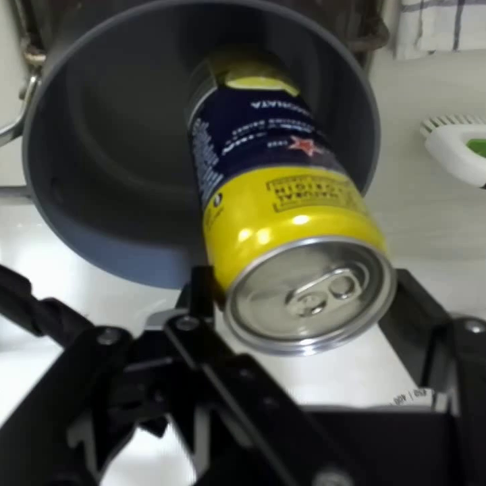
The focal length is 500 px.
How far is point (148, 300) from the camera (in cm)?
38.8
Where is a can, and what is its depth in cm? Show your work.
Position in the image: (304, 272)
Edges: (202, 220), (350, 178)
Span in pixels = sqrt((350 - 202)^2 + (220 - 178)^2) = 154 px
True span ≈ 4.9 cm
Depth = focal length * true span / span in pixels = 500 * 4.9 / 154 = 15.9 cm
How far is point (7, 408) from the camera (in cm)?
28.5
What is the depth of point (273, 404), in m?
0.087
